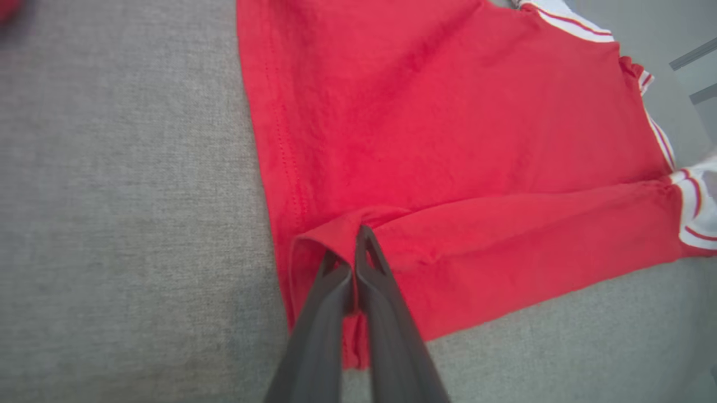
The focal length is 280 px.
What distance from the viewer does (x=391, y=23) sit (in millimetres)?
163

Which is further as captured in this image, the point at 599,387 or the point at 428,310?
the point at 599,387

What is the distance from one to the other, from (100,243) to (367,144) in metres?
0.118

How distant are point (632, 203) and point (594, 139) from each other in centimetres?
5.8

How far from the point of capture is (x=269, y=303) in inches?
4.52

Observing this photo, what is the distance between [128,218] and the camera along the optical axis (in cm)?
10.5

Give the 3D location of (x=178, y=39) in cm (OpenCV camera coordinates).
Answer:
(-8.5, -7.5, 13.0)

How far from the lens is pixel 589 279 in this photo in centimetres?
18.7

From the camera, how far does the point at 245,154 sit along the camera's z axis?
0.412 ft

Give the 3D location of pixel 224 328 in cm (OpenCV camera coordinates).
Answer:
(-5.2, 5.2, 10.8)

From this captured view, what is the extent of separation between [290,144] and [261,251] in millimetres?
51

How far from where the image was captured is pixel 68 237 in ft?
0.319

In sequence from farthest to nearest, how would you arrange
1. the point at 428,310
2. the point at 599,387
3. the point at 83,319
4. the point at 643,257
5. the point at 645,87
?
the point at 645,87
the point at 643,257
the point at 599,387
the point at 428,310
the point at 83,319

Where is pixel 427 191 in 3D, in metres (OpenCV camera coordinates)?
(0.038, -0.002, 0.153)

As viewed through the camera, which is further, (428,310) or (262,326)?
(428,310)

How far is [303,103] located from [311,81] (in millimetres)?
13

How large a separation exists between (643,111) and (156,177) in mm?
424

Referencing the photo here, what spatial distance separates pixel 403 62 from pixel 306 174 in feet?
0.297

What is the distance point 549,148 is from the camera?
198 mm

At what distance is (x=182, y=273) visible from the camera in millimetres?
107

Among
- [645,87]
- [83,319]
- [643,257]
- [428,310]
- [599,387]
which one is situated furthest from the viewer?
[645,87]

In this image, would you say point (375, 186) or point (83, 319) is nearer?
point (83, 319)

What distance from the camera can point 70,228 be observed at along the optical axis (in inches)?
3.86
